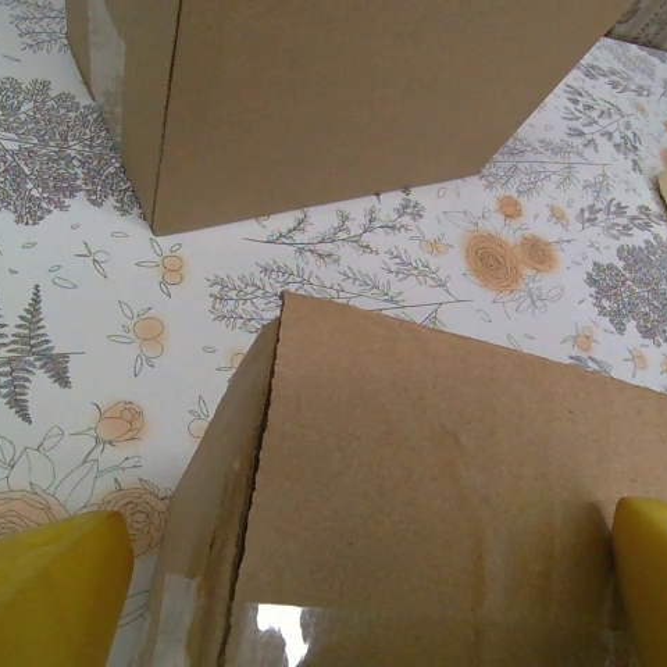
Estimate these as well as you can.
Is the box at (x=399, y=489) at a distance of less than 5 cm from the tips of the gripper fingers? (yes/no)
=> yes
